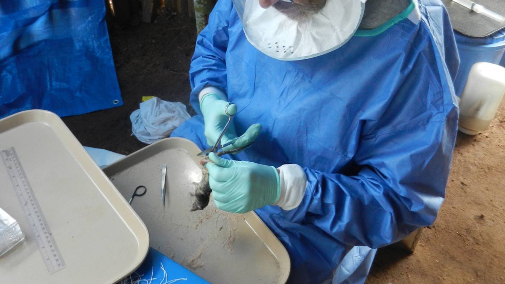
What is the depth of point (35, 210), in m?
1.36
